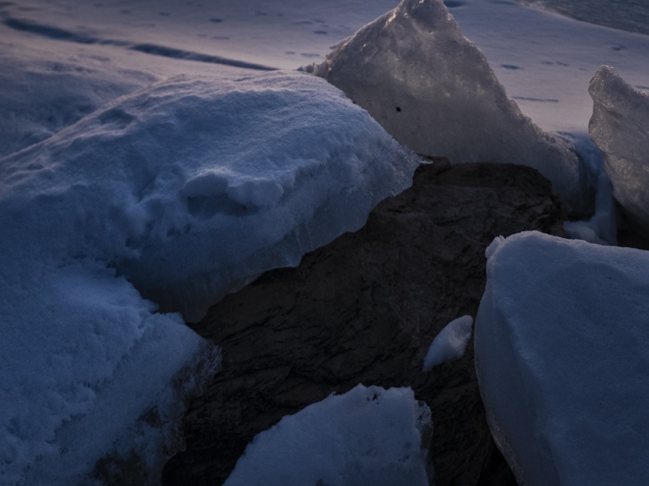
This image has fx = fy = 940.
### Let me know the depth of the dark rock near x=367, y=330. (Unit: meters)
1.97 meters

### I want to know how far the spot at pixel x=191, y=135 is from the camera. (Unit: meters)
2.06 meters

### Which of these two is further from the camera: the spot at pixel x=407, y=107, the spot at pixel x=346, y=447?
the spot at pixel x=407, y=107

